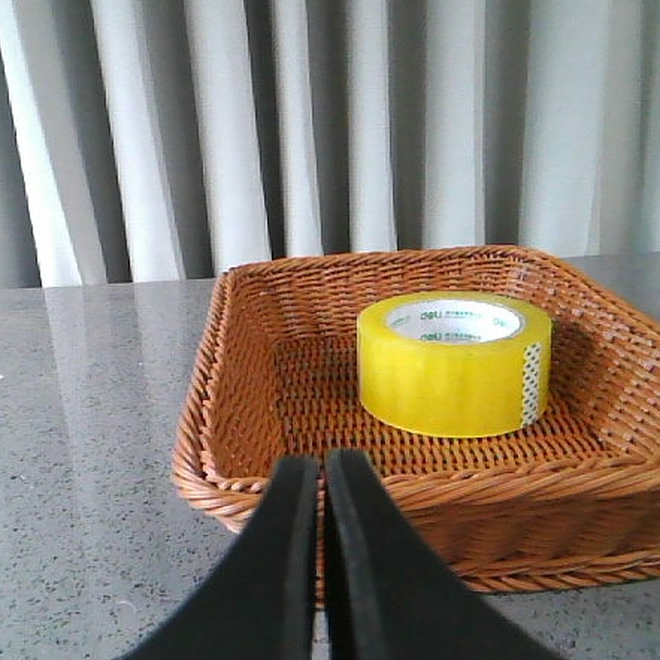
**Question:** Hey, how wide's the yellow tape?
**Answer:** 10.5 cm, roughly.

